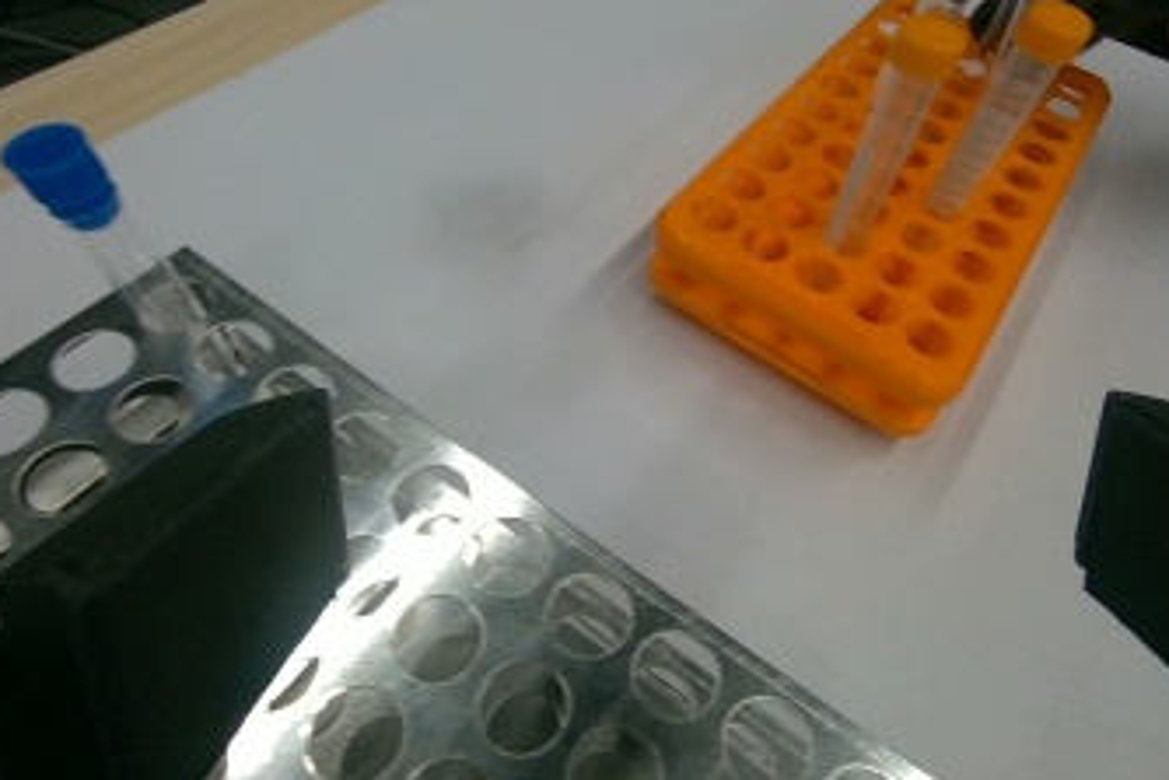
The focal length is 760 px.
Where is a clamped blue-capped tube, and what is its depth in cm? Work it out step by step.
Pixel: (50, 159)
Opposite edges: (28, 131), (197, 327)
Size in the image = sqrt((197 - 28)^2 + (327 - 131)^2) = 259 px
Actual size ≈ 5.9 cm
Distance = focal length * actual size / size in the image = 760 * 5.9 / 259 = 17.3 cm
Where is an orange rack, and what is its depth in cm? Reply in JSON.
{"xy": [869, 320], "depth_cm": 28.2}
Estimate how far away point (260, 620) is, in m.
0.072
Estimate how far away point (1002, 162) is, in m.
0.328
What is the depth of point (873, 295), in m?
0.276
